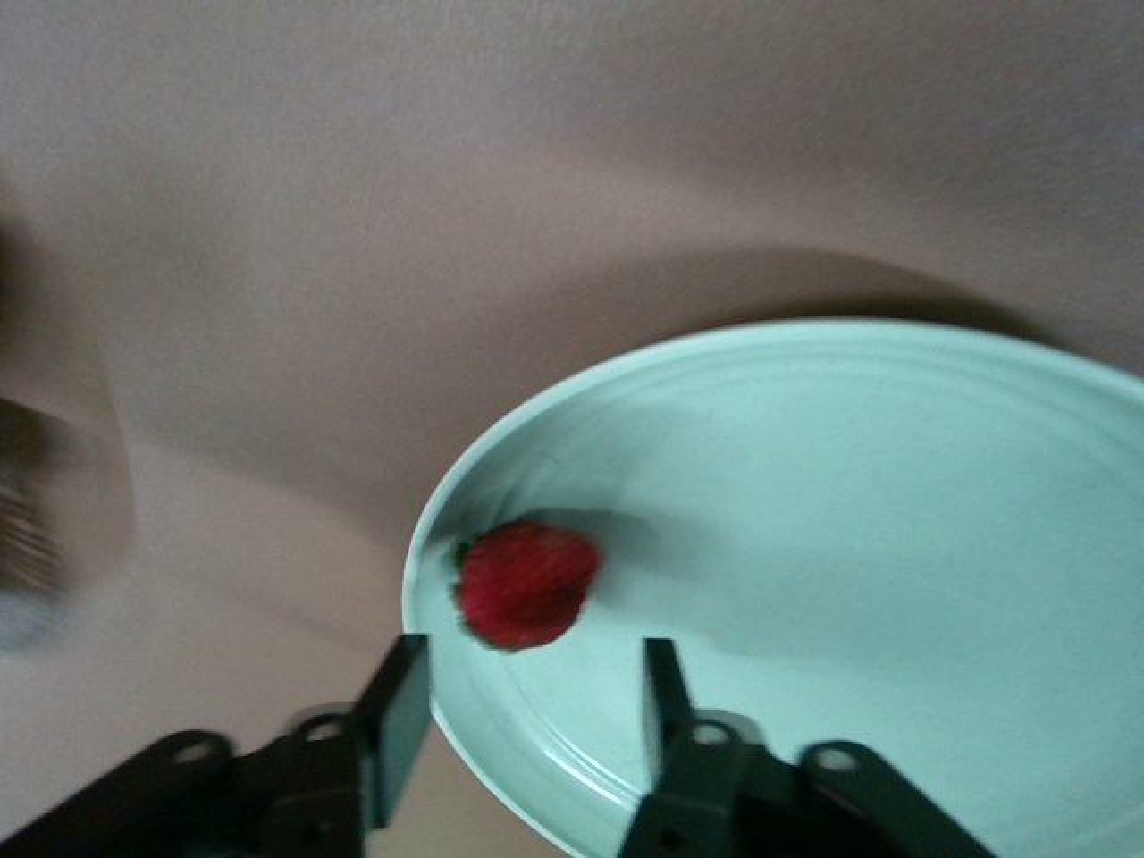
Compared with panning right, does panning the camera left carry less or more chance of the pale mint plate at [876, 522] blocking the middle of the view?
[a] more [b] less

[b] less

Which side edge of the image is the pale mint plate at [876, 522] not close to, right or left?
[a] right [b] left

[b] left

